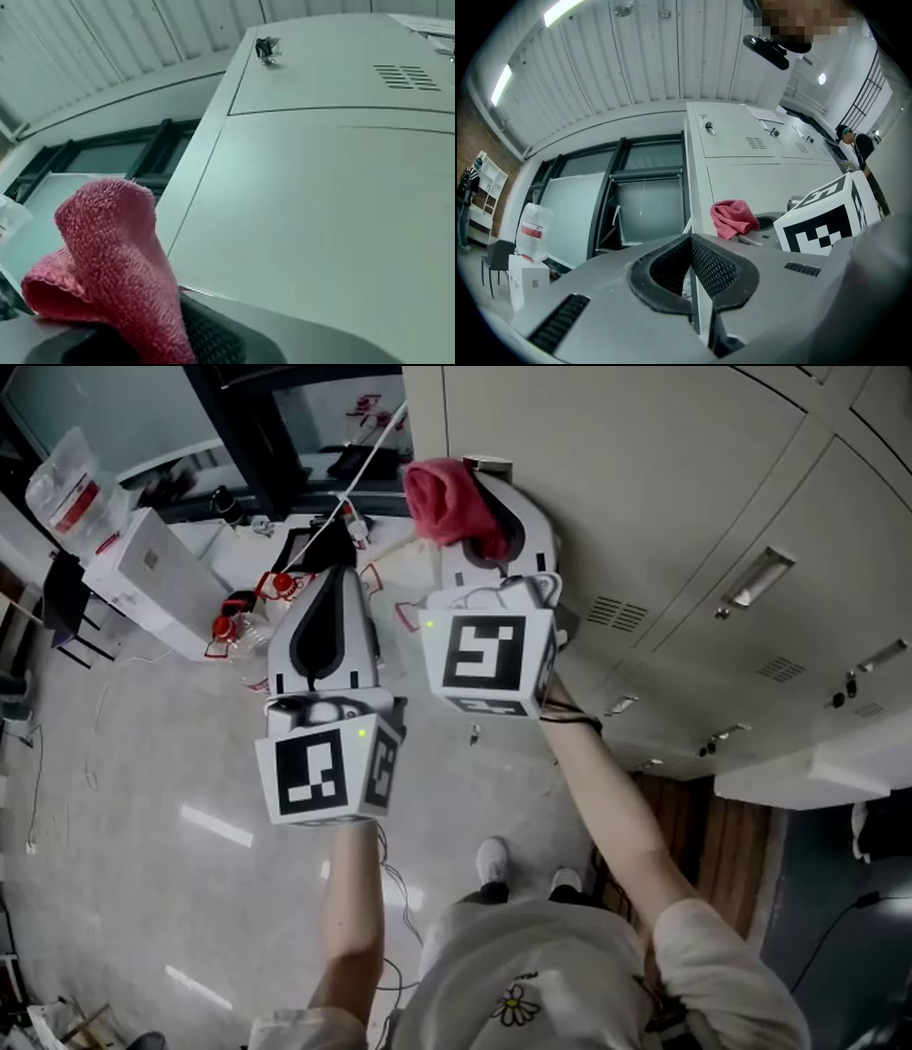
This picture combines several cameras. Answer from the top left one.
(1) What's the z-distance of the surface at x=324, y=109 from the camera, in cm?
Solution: 19 cm
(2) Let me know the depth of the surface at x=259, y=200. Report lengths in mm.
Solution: 144 mm
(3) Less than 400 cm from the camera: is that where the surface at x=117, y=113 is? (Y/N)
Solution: Y
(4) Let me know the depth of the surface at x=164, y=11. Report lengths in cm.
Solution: 128 cm
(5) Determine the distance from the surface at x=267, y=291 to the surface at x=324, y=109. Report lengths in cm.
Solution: 17 cm
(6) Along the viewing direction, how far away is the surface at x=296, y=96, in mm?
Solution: 221 mm
